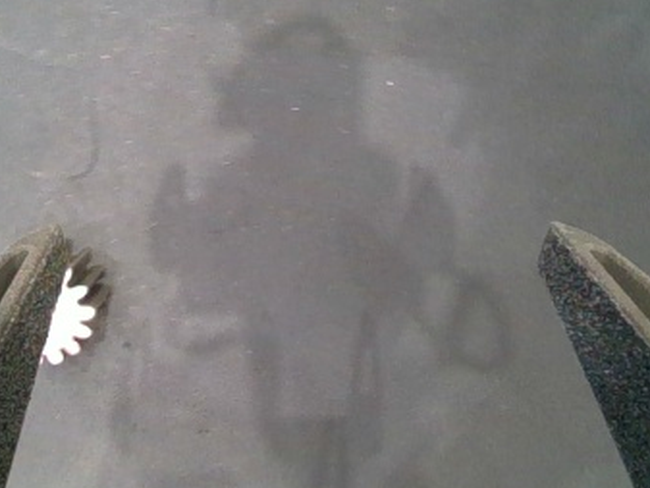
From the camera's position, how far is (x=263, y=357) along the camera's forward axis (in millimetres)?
293

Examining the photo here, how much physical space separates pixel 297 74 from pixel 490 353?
154 millimetres

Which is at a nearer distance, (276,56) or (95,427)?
(276,56)

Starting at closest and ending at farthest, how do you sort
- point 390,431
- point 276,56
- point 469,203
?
point 276,56, point 469,203, point 390,431

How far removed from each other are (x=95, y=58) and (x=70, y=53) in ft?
0.035

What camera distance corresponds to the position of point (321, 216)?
0.277 metres

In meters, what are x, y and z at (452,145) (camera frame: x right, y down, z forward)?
(0.052, -0.041, 0.272)

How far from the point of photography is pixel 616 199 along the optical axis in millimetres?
283

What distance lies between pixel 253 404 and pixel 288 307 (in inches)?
2.08

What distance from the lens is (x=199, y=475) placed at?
0.308 m

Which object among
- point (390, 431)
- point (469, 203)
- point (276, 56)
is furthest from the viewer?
point (390, 431)

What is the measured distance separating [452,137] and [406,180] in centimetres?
2.5

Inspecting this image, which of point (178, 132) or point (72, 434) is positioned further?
point (72, 434)

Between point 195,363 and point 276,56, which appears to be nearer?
point 276,56

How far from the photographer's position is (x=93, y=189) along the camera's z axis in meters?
0.266

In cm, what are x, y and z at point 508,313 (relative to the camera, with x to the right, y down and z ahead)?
(8.2, 3.2, 29.4)

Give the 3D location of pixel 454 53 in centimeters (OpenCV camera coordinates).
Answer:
(5.0, -7.6, 26.2)

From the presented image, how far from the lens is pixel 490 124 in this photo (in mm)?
271

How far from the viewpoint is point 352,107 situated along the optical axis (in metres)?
0.265

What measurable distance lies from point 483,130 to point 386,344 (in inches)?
4.06

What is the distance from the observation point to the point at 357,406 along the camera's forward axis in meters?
0.303

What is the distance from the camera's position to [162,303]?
0.282 meters

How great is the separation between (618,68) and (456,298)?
4.43 inches
